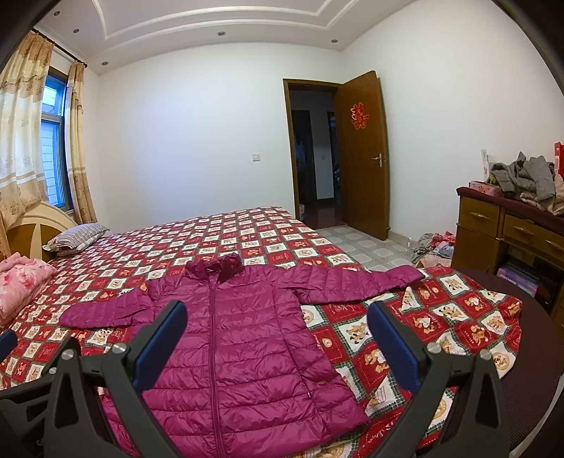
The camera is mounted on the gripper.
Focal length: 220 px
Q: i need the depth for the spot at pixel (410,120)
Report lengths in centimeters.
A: 157 cm
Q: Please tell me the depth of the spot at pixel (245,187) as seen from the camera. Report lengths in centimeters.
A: 251 cm
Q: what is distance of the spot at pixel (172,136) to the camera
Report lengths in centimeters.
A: 209 cm
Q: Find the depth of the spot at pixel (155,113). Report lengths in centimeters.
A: 193 cm
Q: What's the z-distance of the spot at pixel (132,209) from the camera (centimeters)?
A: 218 cm
